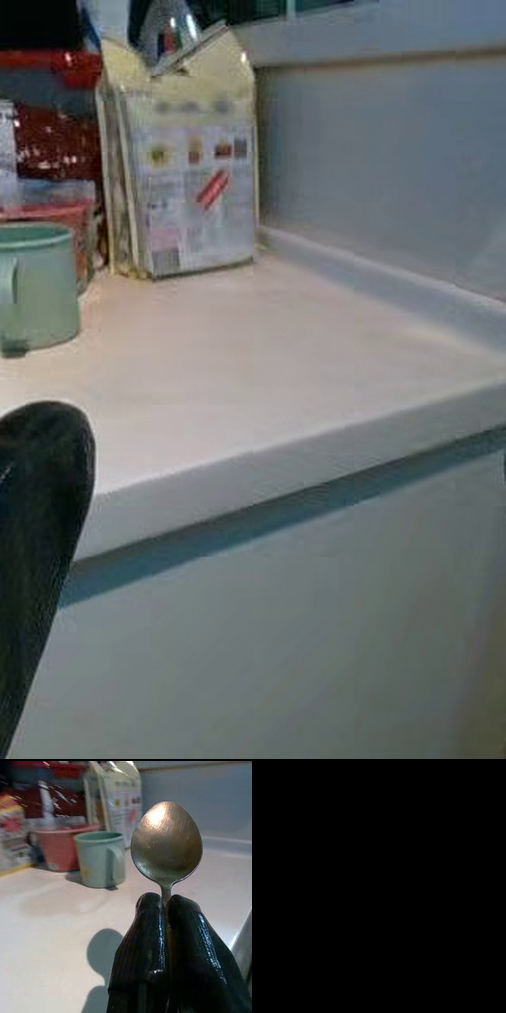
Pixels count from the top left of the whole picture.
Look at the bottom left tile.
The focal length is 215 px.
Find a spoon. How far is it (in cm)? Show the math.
Location: (166, 845)
Edge pixels: (142, 873), (191, 817)
Size in pixels = √((191 - 142)² + (873 - 817)²) = 74 px
Physical size ≈ 4.5 cm
Distance from the camera = focal length · physical size / size in pixels = 215 · 4.5 / 74 = 13.1 cm
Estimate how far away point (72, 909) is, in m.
0.296
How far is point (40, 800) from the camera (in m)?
0.465
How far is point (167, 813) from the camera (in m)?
0.128
